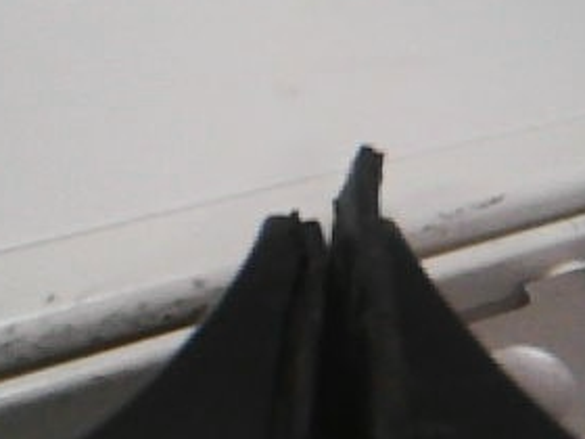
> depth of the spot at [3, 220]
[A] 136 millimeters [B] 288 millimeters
[A] 136 millimeters
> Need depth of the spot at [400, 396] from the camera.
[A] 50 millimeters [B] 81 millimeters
[B] 81 millimeters
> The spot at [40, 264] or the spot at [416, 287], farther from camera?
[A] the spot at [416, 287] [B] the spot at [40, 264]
[B] the spot at [40, 264]
